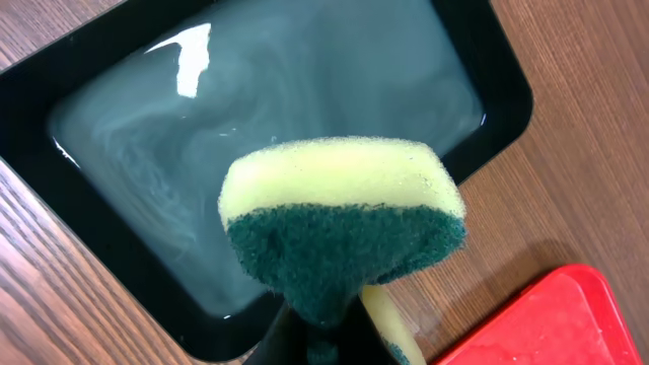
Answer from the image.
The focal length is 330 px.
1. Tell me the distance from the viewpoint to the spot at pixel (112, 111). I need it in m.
0.194
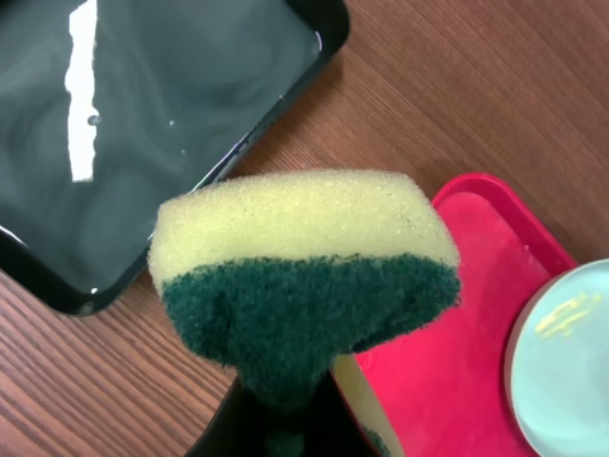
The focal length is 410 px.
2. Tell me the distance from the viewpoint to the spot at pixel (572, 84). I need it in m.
0.387
